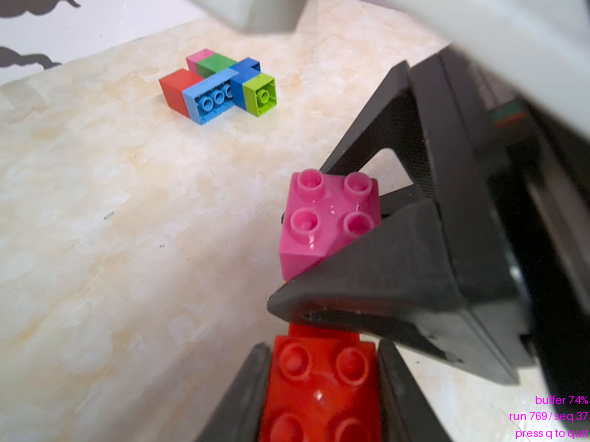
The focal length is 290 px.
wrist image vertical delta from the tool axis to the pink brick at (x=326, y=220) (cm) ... up: 4
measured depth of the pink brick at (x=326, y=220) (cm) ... 9
